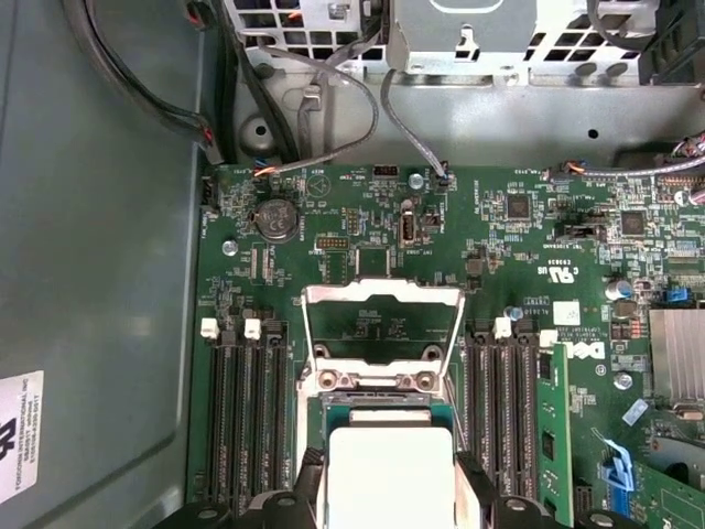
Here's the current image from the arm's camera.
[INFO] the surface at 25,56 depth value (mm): 111
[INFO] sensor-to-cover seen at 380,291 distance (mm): 163
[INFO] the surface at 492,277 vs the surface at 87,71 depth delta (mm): 83
